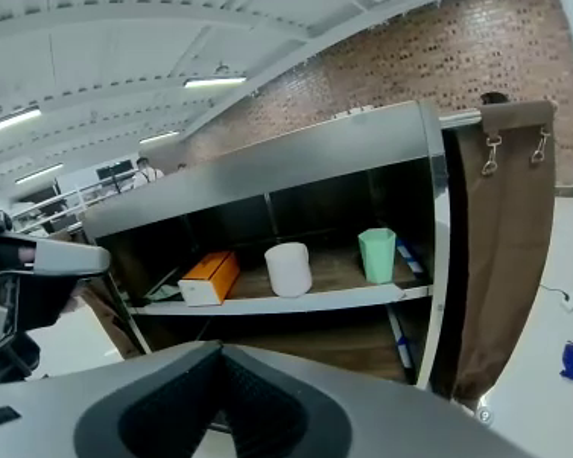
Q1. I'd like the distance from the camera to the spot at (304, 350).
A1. 0.69 m

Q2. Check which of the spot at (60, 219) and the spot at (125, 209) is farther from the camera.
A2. the spot at (60, 219)

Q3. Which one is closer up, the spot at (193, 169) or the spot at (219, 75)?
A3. the spot at (193, 169)

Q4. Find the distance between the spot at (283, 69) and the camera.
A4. 3.54 m

